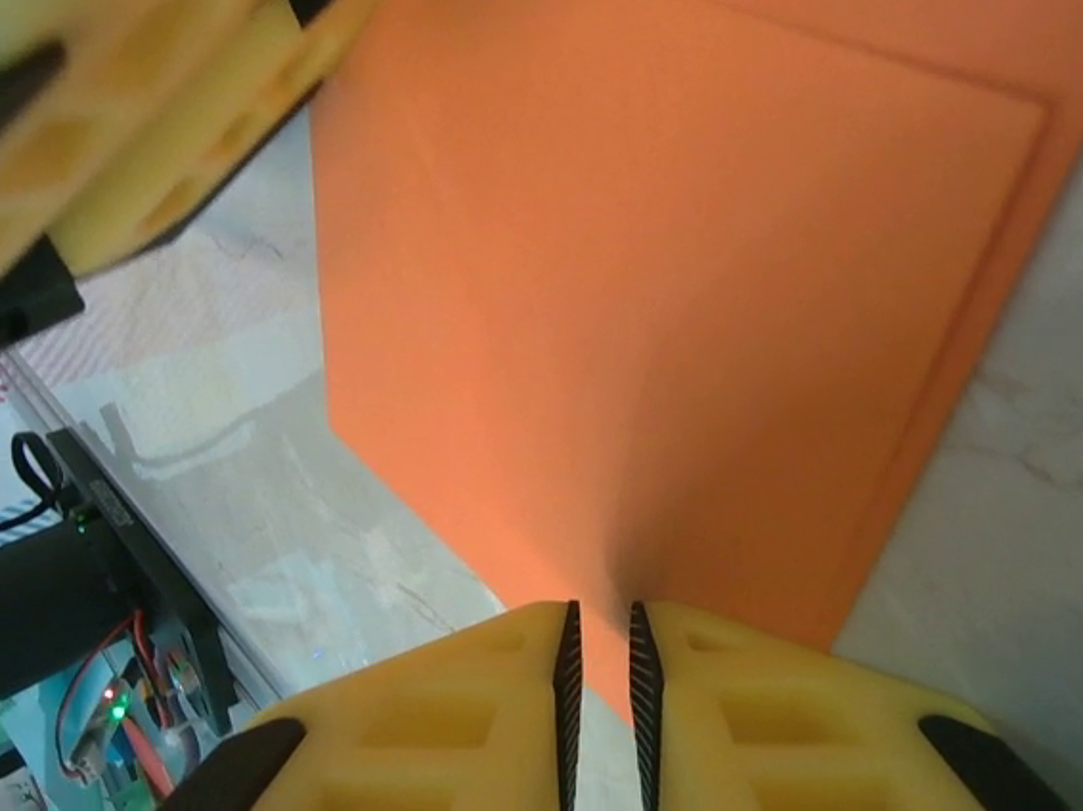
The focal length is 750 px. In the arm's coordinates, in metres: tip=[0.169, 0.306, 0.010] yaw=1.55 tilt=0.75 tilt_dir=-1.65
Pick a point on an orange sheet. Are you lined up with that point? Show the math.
Orange sheet: pixel (689, 178)
Spot straight below the gripper: (633, 619)
Offset right in the picture ≈ 0.007 m
Offset up in the picture ≈ 0.056 m
Picture right, in the arm's axes = (cos(yaw), sin(yaw)) = (cos(1.55), sin(1.55)) = (0.021, 1.000)
Picture up, in the arm's axes = (-sin(yaw), cos(yaw)) = (-1.000, 0.021)
Move = offset right * picture right + offset up * picture up = 0.007 * (0.021, 1.000) + 0.056 * (-1.000, 0.021) = (-0.056, 0.008) m
Goal = tip + move = (0.169, 0.306) + (-0.056, 0.008) = (0.113, 0.314) m
Distance to move = sqrt((-0.056)^2 + 0.008^2) = 0.057 m
Lined up (within 0.02 m)? 0.057 >= 0.02, so no
